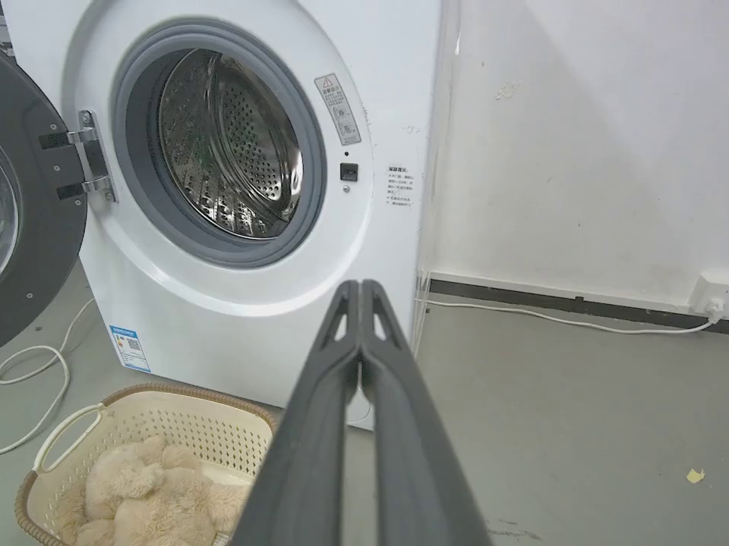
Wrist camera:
When point (698, 514) and point (698, 372) are compared by distance to the camera, the closer is point (698, 514).
Point (204, 215) has a depth from the camera of 67 centimetres.
Point (178, 76) and point (700, 48) differ in depth, and the closer of them is point (178, 76).
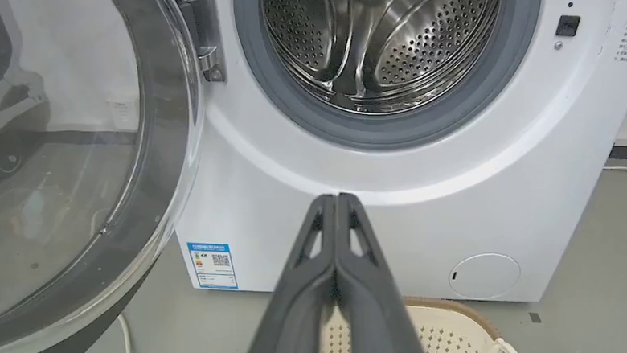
When point (584, 296) and point (468, 125) are compared by distance to the camera, the closer is point (468, 125).
Point (215, 143) has a depth from the camera of 53 centimetres.
Point (570, 215) and point (533, 335) differ in depth, and the closer of them is point (570, 215).
